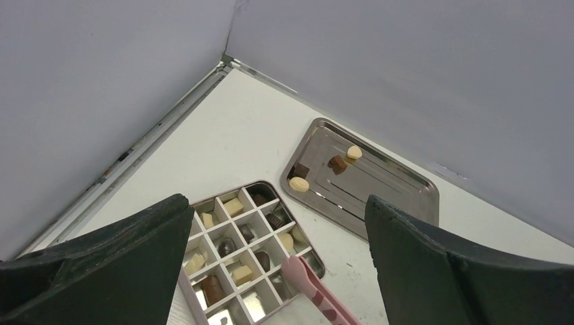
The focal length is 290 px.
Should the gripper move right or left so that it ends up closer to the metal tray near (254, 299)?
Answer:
left
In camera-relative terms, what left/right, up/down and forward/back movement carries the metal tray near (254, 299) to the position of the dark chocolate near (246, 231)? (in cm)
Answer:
left: 1.6, then up: 8.7, then forward: 3.7
